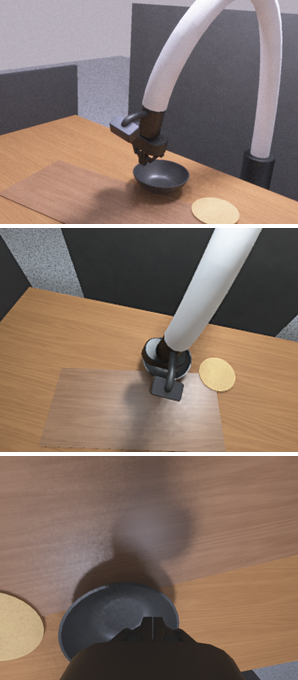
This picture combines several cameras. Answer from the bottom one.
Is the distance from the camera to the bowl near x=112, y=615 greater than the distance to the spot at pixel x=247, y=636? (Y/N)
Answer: N
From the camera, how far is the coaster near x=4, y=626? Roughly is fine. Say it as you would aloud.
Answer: nineteen centimetres
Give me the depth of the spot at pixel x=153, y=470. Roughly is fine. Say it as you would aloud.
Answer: sixteen centimetres
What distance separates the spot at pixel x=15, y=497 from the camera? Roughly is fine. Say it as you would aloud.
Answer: fifteen centimetres
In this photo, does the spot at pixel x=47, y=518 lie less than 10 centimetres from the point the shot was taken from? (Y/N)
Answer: N
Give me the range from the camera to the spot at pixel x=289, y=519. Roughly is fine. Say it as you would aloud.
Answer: twenty-two centimetres
